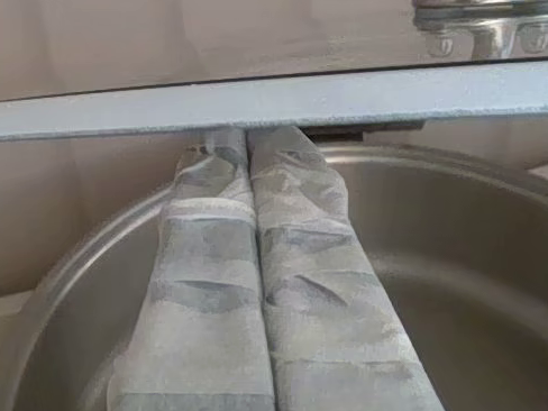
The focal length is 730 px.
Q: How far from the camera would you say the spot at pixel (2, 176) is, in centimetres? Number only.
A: 44.0
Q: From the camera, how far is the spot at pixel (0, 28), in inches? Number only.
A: 15.3
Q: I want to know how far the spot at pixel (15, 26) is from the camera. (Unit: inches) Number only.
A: 15.4
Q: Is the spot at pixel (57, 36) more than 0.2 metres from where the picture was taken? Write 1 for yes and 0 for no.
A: 1
